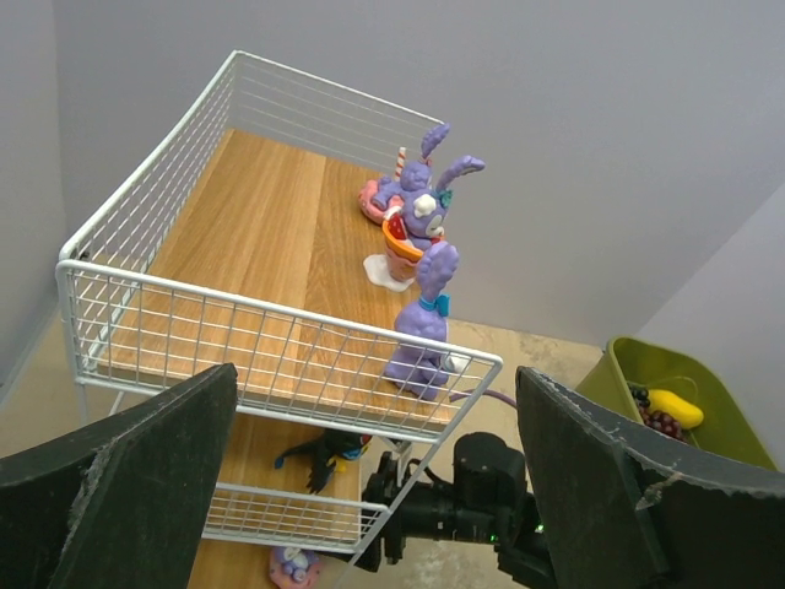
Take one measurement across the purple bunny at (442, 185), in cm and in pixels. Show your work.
Physical size ≈ 6.1 cm
Opposite edges: (410, 238), (461, 157)
Size in pixels = √((461 − 410)² + (238 − 157)²) = 96 px
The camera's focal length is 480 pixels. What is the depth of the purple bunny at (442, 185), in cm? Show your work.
Depth = focal length × physical size ÷ size in pixels = 480 × 6.1 ÷ 96 = 30.5 cm
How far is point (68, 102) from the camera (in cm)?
64.9
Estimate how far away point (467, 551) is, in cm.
67.2
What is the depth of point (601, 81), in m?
0.716
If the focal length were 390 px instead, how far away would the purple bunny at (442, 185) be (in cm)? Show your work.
Depth = focal length × physical size ÷ size in pixels = 390 × 6.1 ÷ 96 = 24.8 cm
